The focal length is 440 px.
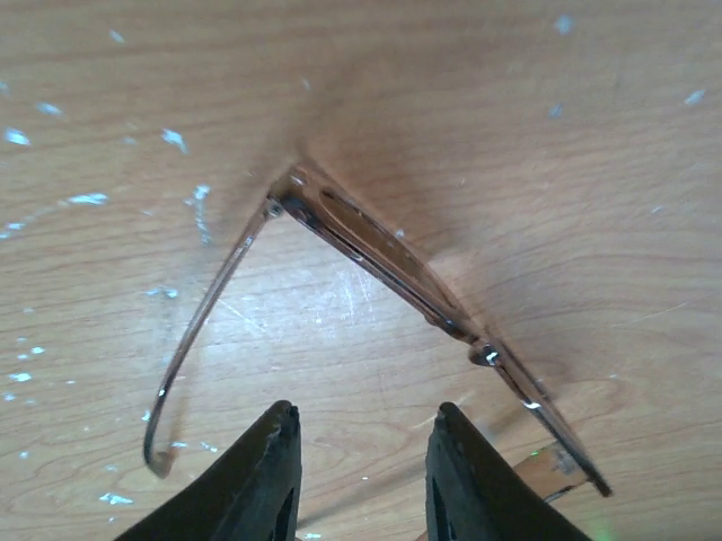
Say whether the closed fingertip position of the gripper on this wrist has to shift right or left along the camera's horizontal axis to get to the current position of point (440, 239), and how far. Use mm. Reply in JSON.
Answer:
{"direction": "right", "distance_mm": 25}

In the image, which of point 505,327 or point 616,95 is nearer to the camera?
point 616,95

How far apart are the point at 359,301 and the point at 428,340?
1.23 inches

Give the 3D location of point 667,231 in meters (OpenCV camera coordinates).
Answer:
(0.106, -0.013, 0.150)

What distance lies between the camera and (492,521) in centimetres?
5.4

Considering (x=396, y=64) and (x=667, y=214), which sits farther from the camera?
(x=667, y=214)

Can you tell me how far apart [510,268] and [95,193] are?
0.14 meters

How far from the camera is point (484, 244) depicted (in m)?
0.15

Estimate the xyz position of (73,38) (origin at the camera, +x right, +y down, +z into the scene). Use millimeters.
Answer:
(-77, -62, 118)

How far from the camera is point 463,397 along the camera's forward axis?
17.9 centimetres

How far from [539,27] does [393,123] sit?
4.8 centimetres

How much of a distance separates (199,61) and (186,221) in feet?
0.16

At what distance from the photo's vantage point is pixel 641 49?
12.5cm

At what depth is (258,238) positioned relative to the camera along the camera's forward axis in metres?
0.14

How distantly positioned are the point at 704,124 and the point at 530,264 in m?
0.07

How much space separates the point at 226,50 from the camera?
0.396 feet

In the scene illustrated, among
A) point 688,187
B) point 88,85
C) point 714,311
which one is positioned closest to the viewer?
point 88,85

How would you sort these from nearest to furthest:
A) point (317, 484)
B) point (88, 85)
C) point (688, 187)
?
1. point (88, 85)
2. point (688, 187)
3. point (317, 484)

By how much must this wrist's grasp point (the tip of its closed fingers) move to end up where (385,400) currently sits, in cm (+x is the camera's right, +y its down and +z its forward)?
(0.8, 2.1, 8.2)

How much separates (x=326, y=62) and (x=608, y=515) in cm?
24.3

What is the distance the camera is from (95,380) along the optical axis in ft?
0.55

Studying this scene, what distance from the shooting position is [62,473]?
18.7 centimetres

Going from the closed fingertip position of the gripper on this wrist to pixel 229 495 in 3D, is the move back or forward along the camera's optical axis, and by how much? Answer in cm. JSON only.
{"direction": "back", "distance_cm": 3.8}

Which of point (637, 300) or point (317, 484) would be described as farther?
point (317, 484)

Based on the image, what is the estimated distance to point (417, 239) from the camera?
0.15 metres

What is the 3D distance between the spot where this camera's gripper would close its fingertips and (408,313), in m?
0.07

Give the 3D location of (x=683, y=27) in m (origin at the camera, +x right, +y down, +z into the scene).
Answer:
(0.091, -0.068, 0.123)
